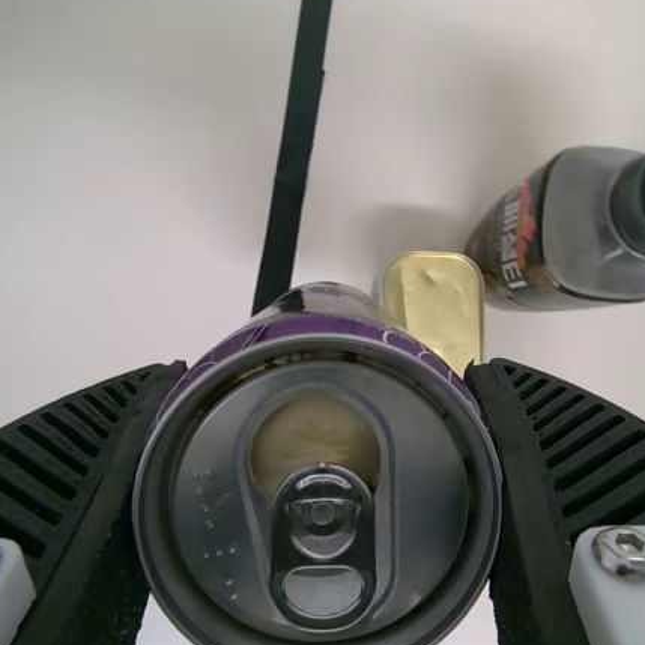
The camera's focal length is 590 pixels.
**Question:** 2.3 cm wide hole, the can located at (317,502) pass or not
**Answer:** No.

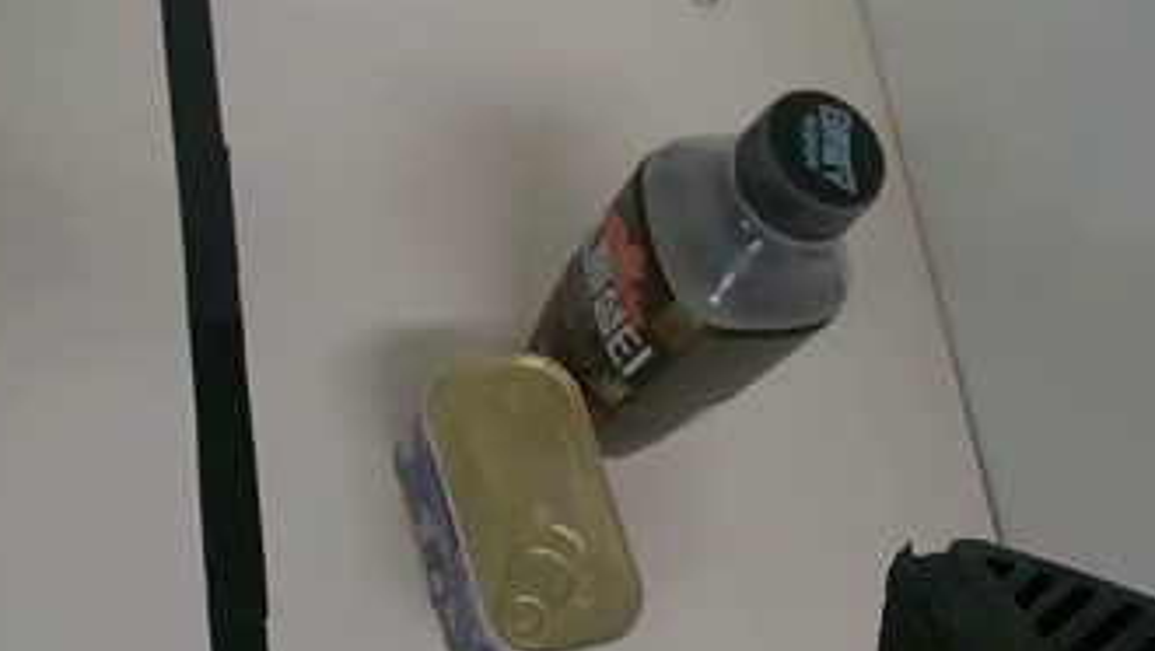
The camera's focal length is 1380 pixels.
**Question:** 3 cm wide hole, the bottle located at (708,271) pass or not
**Answer:** No.

